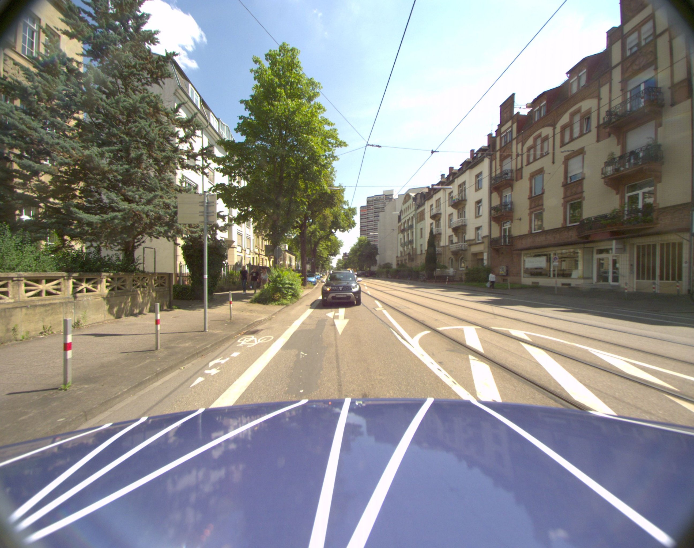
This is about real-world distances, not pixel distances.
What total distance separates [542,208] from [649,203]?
250 inches

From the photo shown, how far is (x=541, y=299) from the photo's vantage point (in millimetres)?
15194

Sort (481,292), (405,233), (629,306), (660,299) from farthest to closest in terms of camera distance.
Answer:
(405,233), (481,292), (660,299), (629,306)

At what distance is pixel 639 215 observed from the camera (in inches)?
613

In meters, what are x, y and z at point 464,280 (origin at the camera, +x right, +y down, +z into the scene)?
(13.89, 0.47, 29.10)

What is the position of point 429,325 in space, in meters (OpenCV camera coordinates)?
(2.41, 1.45, 7.27)

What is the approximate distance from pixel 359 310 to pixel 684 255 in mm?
18551

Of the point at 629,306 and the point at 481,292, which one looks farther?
the point at 481,292

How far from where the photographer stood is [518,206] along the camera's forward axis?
83.1 feet

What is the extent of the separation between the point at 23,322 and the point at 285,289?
8.30 m

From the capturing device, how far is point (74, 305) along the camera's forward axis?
6.07m

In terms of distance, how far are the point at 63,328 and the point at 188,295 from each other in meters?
6.78

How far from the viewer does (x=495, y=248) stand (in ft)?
91.7

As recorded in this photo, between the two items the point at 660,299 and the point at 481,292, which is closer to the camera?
the point at 660,299

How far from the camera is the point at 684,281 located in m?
13.5

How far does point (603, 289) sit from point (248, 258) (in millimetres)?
39039

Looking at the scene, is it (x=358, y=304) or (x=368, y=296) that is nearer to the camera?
(x=358, y=304)

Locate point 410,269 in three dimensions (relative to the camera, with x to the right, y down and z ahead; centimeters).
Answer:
(1258, -146, 4900)

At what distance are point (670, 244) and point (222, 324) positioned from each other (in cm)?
2393

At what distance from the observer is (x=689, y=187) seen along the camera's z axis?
43.7ft

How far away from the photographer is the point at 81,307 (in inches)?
246

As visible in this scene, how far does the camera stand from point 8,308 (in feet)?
15.9

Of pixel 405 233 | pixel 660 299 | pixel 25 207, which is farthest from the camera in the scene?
pixel 405 233
